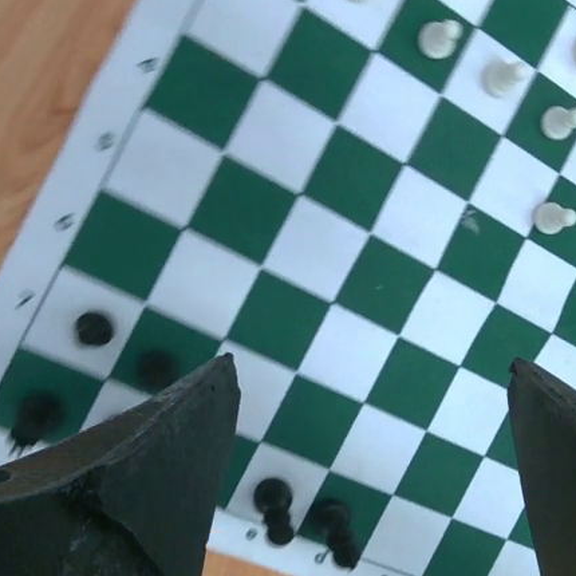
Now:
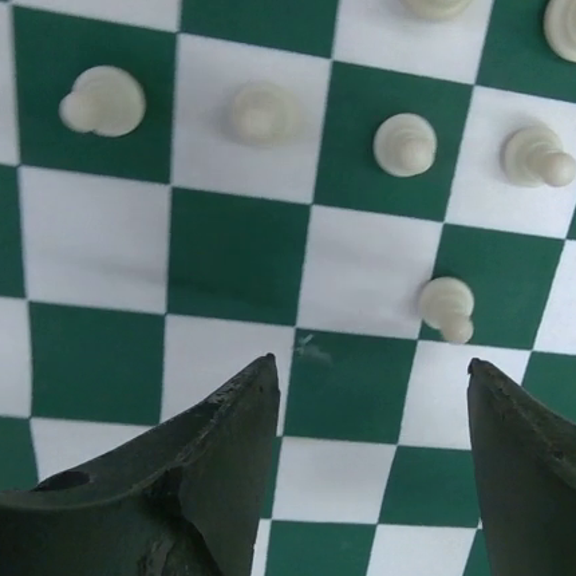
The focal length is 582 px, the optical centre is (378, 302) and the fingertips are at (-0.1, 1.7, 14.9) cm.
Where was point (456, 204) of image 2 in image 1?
[568, 166]
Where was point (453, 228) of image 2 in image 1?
[562, 179]
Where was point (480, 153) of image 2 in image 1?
out of view
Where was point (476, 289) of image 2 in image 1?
[564, 218]
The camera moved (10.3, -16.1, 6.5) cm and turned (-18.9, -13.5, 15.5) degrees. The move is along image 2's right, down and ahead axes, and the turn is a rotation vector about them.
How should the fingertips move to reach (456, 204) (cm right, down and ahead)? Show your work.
Match in image 1: (568, 166)
Lens distortion: small
Corrected for the turn = (568, 166) rotated by (18.9, 13.5, -15.5) degrees = (697, -180)
Parallax in y = -180 - 204 = -384 px
Pixels from centre = -180 - 302 = -482 px
Depth = (focal length * move down - pixels from centre * move ahead) / parallax = (582 * (-16.1) - (-482) * 6.5) / (-384) = (-9370.2 - (-3133)) / (-384) = -6237.2 / (-384) = 16.2 cm
Right of the camera = (x - centre x) * depth / focal length = (456 - 378) * 16.2 / 582 = 2.2 cm
Down from the camera = (y - centre y) * depth / focal length = (204 - 302) * 16.2 / 582 = -2.7 cm
Offset = (right, down, depth) - fingertips = (2.2, -2.7, 16.2) - (-0.1, 1.7, 14.9) = (2.3, -4.4, 1.3) cm
Would closing now pinch that exact spot? no
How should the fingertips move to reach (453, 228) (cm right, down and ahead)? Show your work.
Match in image 1: (562, 179)
Lens distortion: small
Corrected for the turn = (562, 179) rotated by (18.9, 13.5, -15.5) degrees = (691, -158)
Parallax in y = -158 - 228 = -386 px
Pixels from centre = -158 - 302 = -460 px
Depth = (focal length * move down - pixels from centre * move ahead) / parallax = (582 * (-16.1) - (-460) * 6.5) / (-386) = (-9370.2 - (-2990)) / (-386) = -6380.2 / (-386) = 16.5 cm
Right of the camera = (x - centre x) * depth / focal length = (453 - 378) * 16.5 / 582 = 2.1 cm
Down from the camera = (y - centre y) * depth / focal length = (228 - 302) * 16.5 / 582 = -2.1 cm
Offset = (right, down, depth) - fingertips = (2.1, -2.1, 16.5) - (-0.1, 1.7, 14.9) = (2.2, -3.8, 1.6) cm
Would closing now pinch that exact spot? no
